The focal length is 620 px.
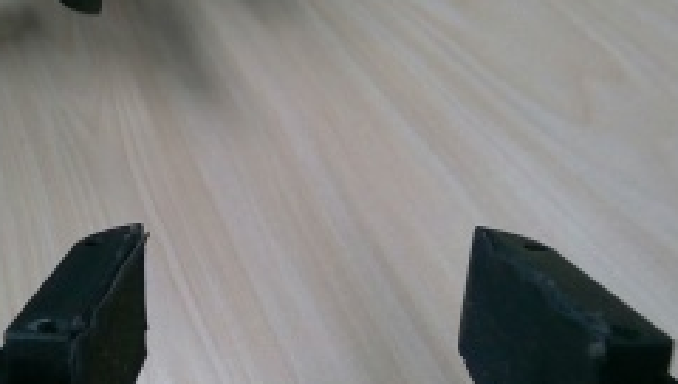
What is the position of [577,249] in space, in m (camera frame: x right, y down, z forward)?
(0.073, 0.018, 0.203)

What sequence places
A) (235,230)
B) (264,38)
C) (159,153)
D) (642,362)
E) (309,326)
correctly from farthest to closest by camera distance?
1. (264,38)
2. (159,153)
3. (235,230)
4. (309,326)
5. (642,362)

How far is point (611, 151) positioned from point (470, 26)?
0.082 meters

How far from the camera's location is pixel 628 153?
8.63 inches

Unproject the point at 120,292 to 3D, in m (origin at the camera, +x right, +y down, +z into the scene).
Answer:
(-0.030, 0.014, 0.080)

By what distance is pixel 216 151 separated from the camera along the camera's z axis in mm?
261

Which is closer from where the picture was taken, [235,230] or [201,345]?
[201,345]

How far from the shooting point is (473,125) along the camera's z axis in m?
0.239

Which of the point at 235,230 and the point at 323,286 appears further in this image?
the point at 235,230

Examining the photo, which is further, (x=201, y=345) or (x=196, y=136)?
(x=196, y=136)

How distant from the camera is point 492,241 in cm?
9.9

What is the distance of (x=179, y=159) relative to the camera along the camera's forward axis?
0.263 metres

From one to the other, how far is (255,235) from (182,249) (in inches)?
1.19

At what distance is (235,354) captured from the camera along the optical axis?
0.204m

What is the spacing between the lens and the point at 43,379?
0.209 feet

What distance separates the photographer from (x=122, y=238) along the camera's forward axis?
91mm

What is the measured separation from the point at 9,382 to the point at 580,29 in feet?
0.804

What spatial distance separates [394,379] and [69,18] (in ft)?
0.936

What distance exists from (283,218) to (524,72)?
107 mm

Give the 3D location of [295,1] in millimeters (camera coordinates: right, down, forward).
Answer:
(-23, -94, 307)

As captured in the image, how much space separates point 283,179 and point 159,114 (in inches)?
3.13

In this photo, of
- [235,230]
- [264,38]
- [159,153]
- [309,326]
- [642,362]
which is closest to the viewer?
[642,362]

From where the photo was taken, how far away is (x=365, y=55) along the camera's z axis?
27.4cm
